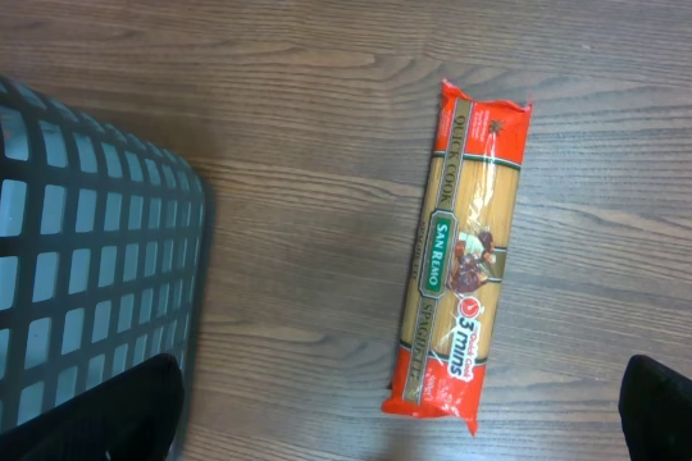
Which way is the grey basket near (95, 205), left or right of the gripper jaws?
[A] right [B] left
[B] left
From where this photo was taken, how far away is the grey basket?
[A] 25 centimeters [B] 36 centimeters
[A] 25 centimeters
